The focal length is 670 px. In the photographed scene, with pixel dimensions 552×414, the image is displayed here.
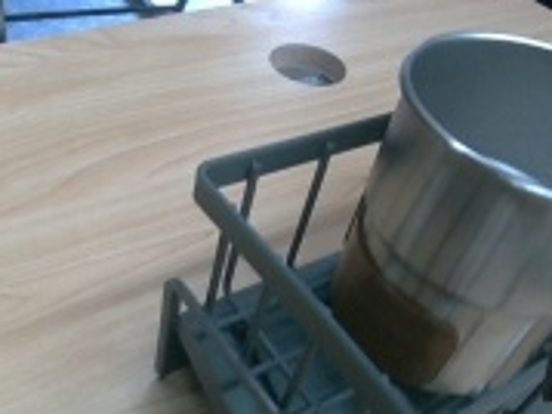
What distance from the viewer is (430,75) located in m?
0.206

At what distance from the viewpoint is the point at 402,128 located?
178 millimetres

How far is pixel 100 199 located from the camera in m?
0.312

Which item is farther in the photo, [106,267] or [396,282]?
[106,267]

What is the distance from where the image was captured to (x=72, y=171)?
0.323m

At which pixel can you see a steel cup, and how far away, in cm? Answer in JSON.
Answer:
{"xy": [510, 230], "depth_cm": 16.3}

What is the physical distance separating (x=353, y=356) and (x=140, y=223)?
0.588 feet

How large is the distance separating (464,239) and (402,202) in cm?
1.9

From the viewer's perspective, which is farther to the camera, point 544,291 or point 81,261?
point 81,261

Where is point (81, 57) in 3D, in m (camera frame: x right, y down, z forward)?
(-0.118, -0.091, 0.399)

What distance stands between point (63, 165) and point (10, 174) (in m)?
0.026

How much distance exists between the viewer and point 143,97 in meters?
0.381

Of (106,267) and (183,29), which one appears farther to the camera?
(183,29)

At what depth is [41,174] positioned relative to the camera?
0.315m

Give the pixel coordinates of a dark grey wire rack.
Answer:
(254, 393)

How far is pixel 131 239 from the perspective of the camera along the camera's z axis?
29.7cm

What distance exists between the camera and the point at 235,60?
43.1 centimetres

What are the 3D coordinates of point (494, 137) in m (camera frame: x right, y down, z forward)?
(0.068, -0.022, 0.228)

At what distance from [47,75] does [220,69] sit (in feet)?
0.346
